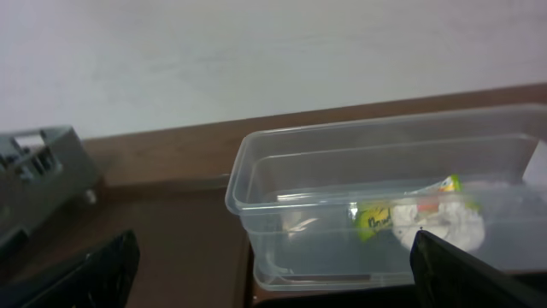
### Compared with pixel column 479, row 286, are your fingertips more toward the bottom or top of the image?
top

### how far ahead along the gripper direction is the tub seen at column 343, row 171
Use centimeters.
23 cm

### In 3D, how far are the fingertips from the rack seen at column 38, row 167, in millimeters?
441 mm

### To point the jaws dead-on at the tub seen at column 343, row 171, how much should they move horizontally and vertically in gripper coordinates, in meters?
right: 0.09 m and down: 0.09 m

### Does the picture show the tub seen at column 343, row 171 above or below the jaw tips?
above

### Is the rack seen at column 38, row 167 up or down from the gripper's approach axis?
down

